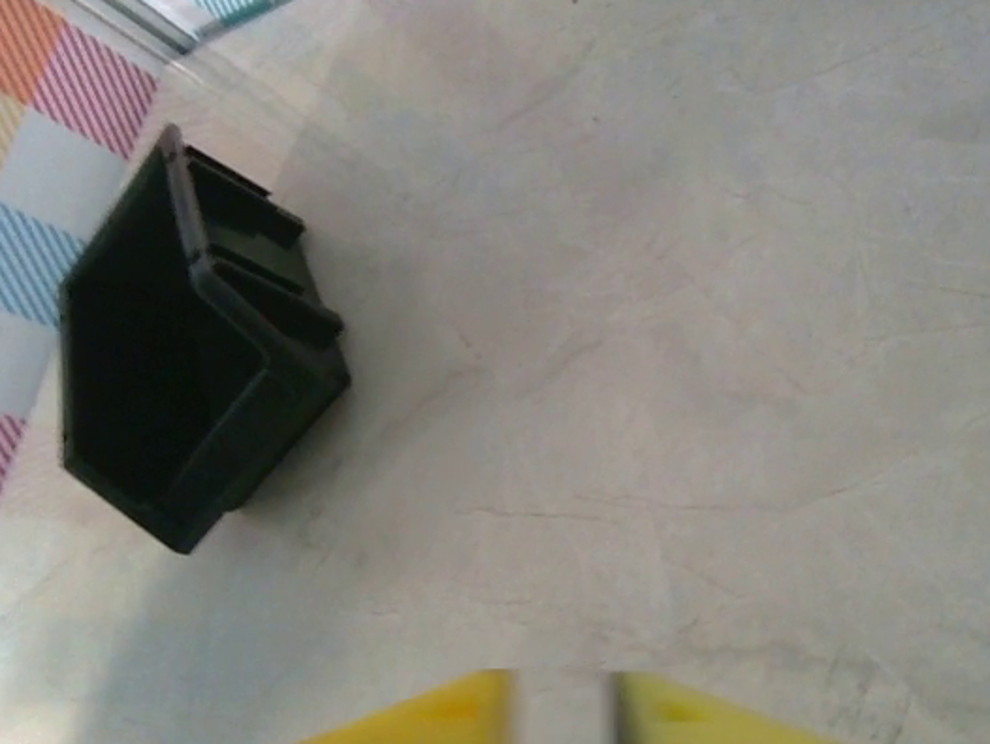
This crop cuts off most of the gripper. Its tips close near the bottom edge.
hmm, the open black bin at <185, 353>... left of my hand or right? left
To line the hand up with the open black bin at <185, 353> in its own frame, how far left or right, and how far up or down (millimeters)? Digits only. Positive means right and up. -224, -82
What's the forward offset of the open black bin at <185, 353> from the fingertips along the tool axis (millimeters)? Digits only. 349
